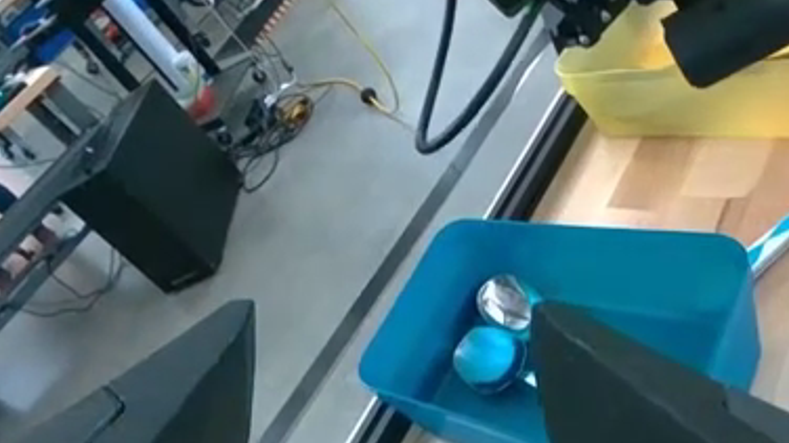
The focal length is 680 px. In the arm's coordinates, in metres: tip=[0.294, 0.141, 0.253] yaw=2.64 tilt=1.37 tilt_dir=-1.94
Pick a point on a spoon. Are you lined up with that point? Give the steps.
Spoon: pixel (492, 351)
Going straight down, the gripper lands: below the image
Gap right in the image ~ -0.050 m
Gap up in the image ~ 0.213 m
Image right, in the arm's axes = (cos(yaw), sin(yaw)) = (cos(2.64), sin(2.64)) = (-0.877, 0.481)
Image up, in the arm's axes = (-sin(yaw), cos(yaw)) = (-0.481, -0.877)
Move = gap right * image right + gap up * image up = -0.050 * (-0.877, 0.481) + 0.213 * (-0.481, -0.877) = (-0.059, -0.211) m
Goal = tip + move = (0.294, 0.141) + (-0.059, -0.211) = (0.235, -0.070) m
Distance to move = sqrt((-0.059)**2 + (-0.211)**2) = 0.219 m
Lined up (within 0.02 m)? 0.219 >= 0.02, so no
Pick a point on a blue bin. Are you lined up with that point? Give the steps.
Blue bin: pixel (655, 280)
Going straight down, the gripper lands: below the image
Gap right in the image ~ 0.051 m
Gap up in the image ~ 0.197 m
Image right, in the arm's axes = (cos(yaw), sin(yaw)) = (cos(2.64), sin(2.64)) = (-0.877, 0.481)
Image up, in the arm's axes = (-sin(yaw), cos(yaw)) = (-0.481, -0.877)
Move = gap right * image right + gap up * image up = 0.051 * (-0.877, 0.481) + 0.197 * (-0.481, -0.877) = (-0.139, -0.148) m
Goal = tip + move = (0.294, 0.141) + (-0.139, -0.148) = (0.155, -0.007) m
Distance to move = sqrt((-0.139)**2 + (-0.148)**2) = 0.203 m
Lined up (within 0.02 m)? 0.203 >= 0.02, so no
